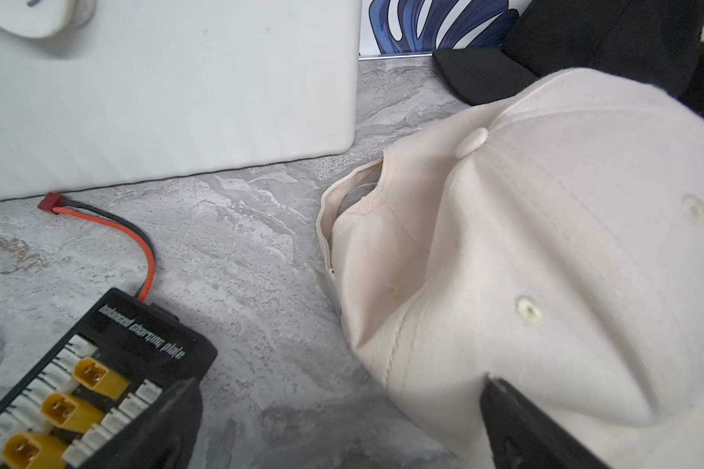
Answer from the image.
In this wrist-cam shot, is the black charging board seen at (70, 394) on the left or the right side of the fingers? Left.
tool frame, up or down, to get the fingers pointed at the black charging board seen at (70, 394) Down.
